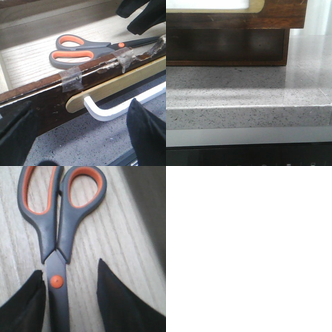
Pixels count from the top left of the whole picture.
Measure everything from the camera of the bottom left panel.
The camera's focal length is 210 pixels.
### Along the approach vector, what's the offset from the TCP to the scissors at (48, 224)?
0.065 metres

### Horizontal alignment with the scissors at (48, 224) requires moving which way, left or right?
Left

